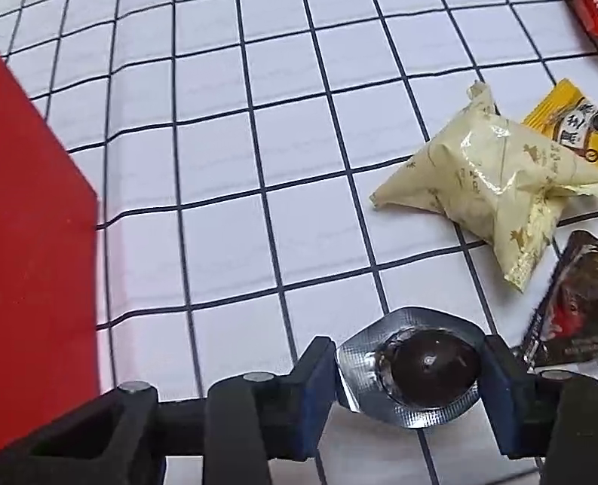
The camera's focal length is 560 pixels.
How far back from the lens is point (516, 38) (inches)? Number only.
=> 10.7
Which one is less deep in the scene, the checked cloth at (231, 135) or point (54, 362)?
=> point (54, 362)
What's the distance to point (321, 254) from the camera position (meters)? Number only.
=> 0.228
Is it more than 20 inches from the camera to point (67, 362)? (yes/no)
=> no
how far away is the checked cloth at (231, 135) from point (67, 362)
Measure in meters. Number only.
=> 0.127
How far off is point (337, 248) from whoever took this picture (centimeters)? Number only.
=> 22.8
